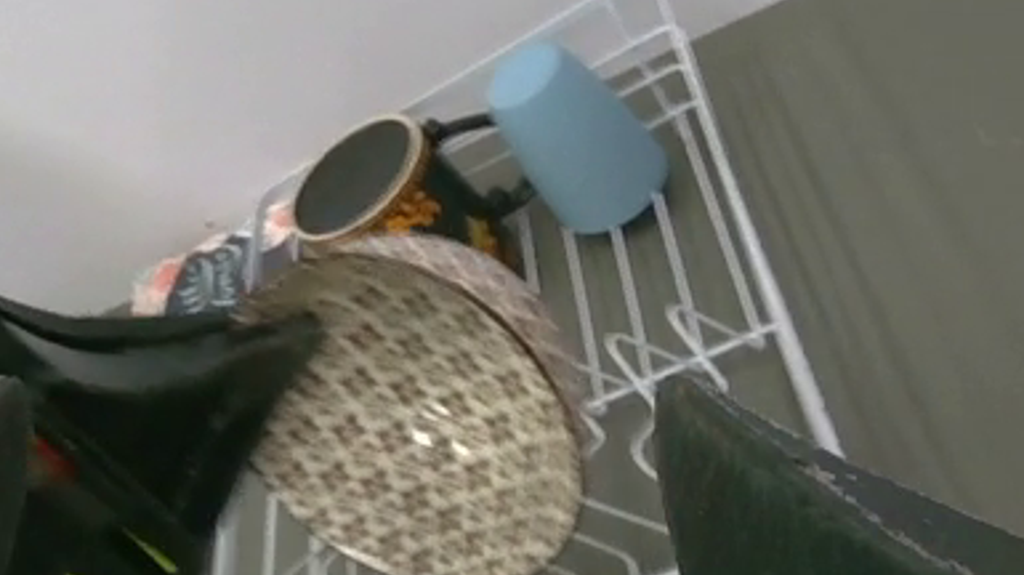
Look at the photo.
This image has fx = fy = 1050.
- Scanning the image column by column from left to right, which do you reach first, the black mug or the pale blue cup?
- the black mug
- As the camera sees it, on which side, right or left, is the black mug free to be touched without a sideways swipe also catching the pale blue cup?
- left
